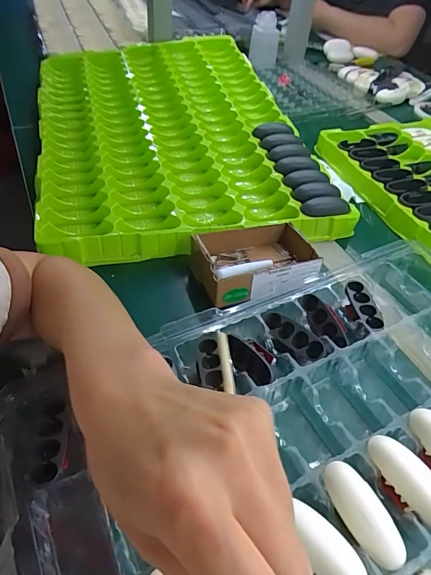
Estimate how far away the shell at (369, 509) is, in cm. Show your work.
Endpoints: (328, 463), (401, 567)
Actual size ≈ 8.2 cm
Apparent size = √((401 - 328)² + (567 - 463)²) = 127 px
Focal length ≈ 400 px
Depth = focal length × actual size / apparent size = 400 × 8.2 / 127 = 25.8 cm
